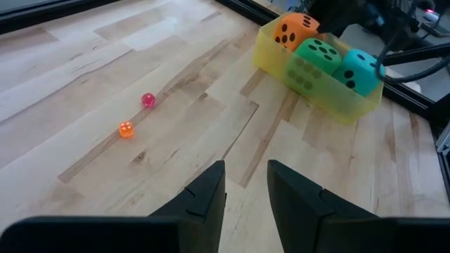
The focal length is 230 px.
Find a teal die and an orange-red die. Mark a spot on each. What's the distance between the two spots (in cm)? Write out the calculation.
Teal die: at (355, 74), depth ≈ 41.7 cm
Orange-red die: at (125, 126), depth ≈ 27.9 cm
Difference across the image ≈ 37.5 cm
Depth difference = 41.7 − 27.9 = 13.8 cm
Distance = √(difference across the image² + depth difference²) = √(37.5² + 13.8²) = 40.0 cm
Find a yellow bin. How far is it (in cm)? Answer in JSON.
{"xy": [347, 105], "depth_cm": 40.3}
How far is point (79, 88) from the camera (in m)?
0.307
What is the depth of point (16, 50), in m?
0.314
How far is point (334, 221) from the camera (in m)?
0.055
